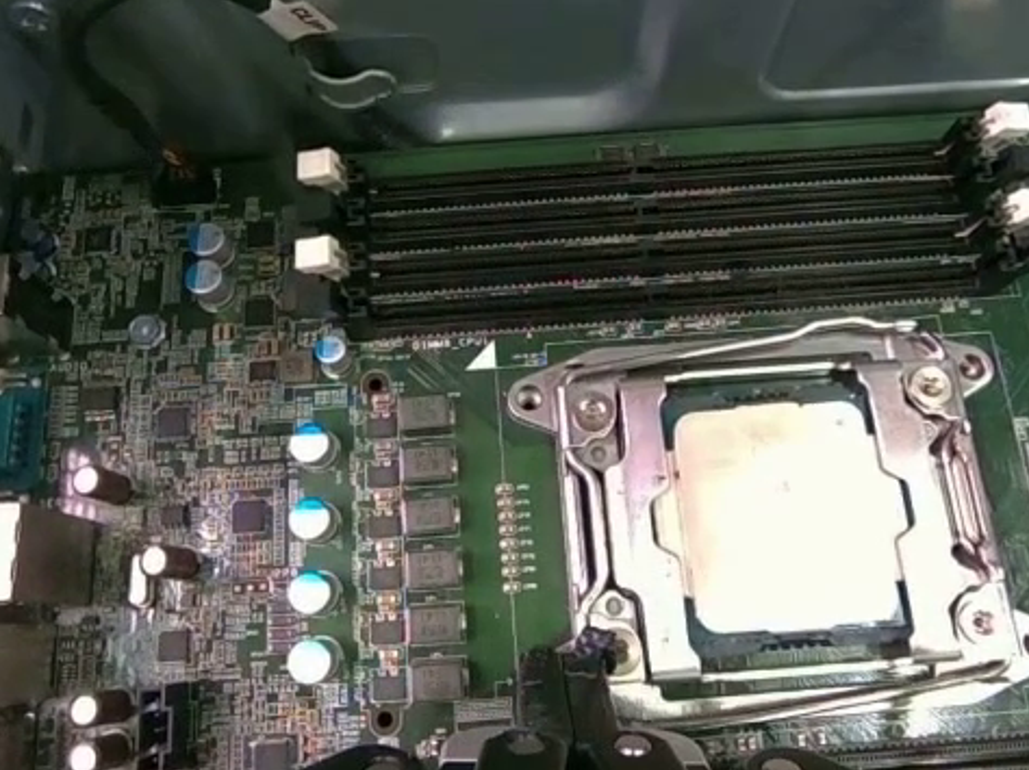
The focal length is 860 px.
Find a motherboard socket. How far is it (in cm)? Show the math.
Location: (784, 515)
Edge pixels: (570, 553), (988, 501)
Apparent span = sqrt((988 - 570)**2 + (553 - 501)**2) = 421 px
Real span ~ 8.4 cm
Depth = focal length * real span / apparent span = 860 * 8.4 / 421 = 17.2 cm
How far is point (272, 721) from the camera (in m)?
0.165
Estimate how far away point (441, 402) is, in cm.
17.6
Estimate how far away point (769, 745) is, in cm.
16.1
